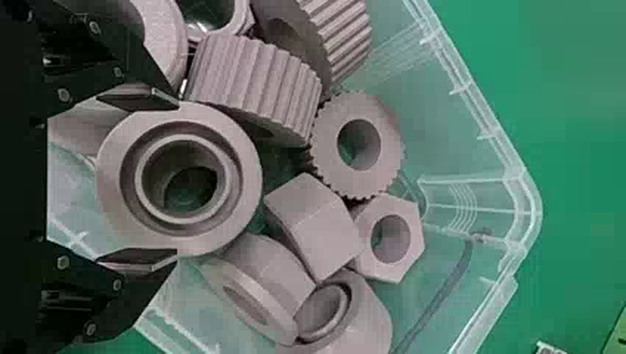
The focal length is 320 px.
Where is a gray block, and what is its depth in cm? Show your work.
Location: (318, 221)
Opposite edges: (284, 184), (346, 263)
Apparent span = sqrt((346 - 284)^2 + (263 - 184)^2) = 100 px
True span ≈ 8.5 cm
Depth = focal length * true span / apparent span = 320 * 8.5 / 100 = 27.2 cm
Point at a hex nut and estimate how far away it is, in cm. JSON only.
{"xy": [389, 255], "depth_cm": 34.2}
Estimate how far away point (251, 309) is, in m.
0.277
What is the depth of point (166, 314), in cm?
16.4
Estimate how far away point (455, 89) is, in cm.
25.7
